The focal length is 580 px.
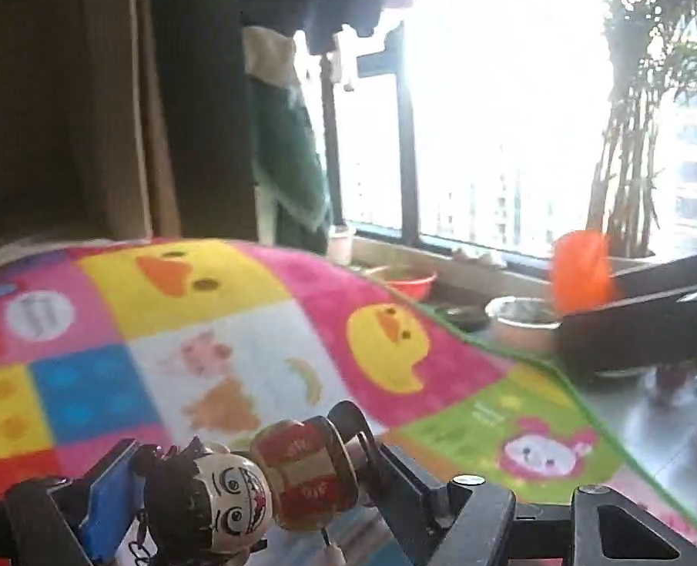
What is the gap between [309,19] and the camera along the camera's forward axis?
177.2cm

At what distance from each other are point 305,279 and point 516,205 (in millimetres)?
2105

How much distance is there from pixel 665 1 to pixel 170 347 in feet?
6.181

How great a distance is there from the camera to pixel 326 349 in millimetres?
619

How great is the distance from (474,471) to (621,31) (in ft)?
5.767

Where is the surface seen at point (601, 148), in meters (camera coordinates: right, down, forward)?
(0.864, -0.453, 1.780)

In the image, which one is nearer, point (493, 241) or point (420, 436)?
point (420, 436)

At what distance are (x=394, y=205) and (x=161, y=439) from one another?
9.027ft

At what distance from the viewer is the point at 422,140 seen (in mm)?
2888

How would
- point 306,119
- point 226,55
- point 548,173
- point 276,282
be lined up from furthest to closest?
point 548,173 → point 306,119 → point 226,55 → point 276,282

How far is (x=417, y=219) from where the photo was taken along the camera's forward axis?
2.985m

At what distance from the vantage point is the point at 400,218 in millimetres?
3091

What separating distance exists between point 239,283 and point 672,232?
69.55 inches

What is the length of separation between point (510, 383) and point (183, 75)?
2.694 feet

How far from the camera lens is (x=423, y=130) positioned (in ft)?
9.402

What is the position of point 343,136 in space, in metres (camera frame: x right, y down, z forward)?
(-0.018, -0.868, 3.367)

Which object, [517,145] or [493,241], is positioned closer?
[517,145]

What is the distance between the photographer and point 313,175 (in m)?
1.618

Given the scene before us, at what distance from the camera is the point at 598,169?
1.800 meters

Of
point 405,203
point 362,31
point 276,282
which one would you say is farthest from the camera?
point 405,203

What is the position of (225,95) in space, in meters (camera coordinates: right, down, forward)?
(-0.249, -0.397, 1.153)

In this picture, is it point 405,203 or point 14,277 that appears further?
point 405,203

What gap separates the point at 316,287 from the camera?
68.2cm
